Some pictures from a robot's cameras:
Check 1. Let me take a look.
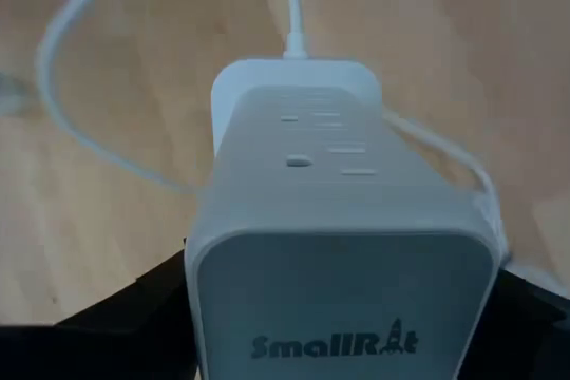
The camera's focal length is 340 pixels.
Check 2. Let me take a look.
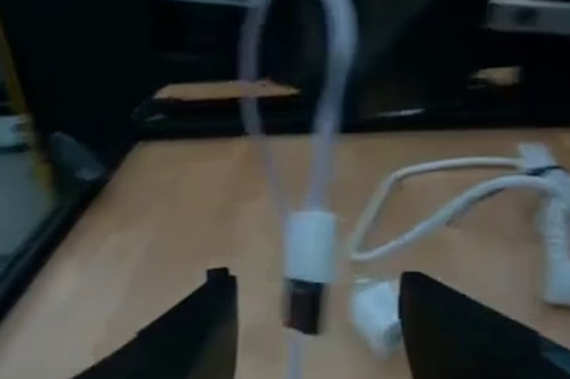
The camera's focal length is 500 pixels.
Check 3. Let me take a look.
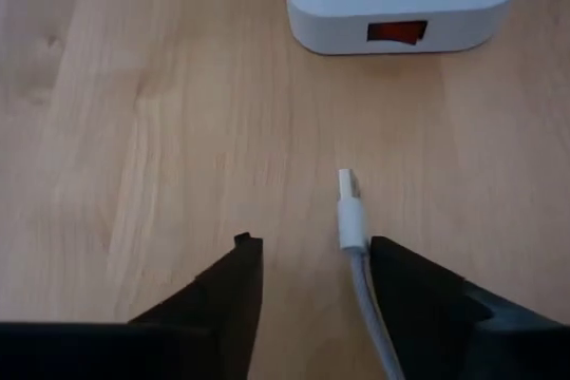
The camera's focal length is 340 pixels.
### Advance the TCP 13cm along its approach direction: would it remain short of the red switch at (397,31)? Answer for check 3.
No.

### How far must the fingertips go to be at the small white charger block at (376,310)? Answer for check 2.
Close to 20.8cm.

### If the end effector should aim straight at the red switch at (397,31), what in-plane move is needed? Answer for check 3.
3.5cm right and 7.0cm up to line up with the red switch at (397,31).

